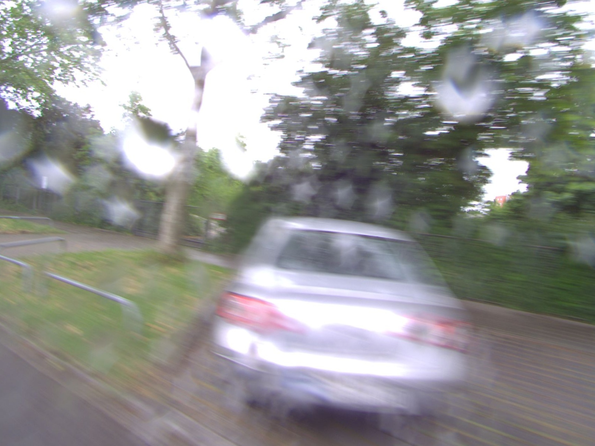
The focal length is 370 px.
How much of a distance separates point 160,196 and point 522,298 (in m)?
14.0

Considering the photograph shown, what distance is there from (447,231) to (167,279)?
5.91 meters

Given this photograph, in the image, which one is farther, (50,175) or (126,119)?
(126,119)

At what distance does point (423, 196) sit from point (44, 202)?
20604mm

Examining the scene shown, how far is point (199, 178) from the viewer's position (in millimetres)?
18292

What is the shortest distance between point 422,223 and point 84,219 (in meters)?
14.6

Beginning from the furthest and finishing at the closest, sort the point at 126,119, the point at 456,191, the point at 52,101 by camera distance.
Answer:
1. the point at 126,119
2. the point at 52,101
3. the point at 456,191

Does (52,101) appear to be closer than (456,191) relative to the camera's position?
No

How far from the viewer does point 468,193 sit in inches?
350

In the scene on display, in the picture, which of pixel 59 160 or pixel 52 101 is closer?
pixel 59 160

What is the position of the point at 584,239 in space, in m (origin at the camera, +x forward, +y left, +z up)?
(6.60, -5.42, -0.29)

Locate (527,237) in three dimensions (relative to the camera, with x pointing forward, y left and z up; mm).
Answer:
(7173, -4668, -282)

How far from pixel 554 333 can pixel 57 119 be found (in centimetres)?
2403

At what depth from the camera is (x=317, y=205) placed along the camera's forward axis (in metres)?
10.3

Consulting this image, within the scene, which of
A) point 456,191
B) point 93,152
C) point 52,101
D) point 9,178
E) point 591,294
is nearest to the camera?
point 591,294

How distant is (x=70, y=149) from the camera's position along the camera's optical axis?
1925 cm

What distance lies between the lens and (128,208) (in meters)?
15.0

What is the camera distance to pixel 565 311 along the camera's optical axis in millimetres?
6647

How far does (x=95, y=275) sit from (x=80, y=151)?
16027 mm

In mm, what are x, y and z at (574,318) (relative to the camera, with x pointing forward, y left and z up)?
(6540, -5209, -1731)

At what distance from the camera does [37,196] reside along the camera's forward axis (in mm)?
21972

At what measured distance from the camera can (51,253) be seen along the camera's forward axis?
9129 millimetres

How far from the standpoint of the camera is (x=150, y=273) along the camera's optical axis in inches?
264
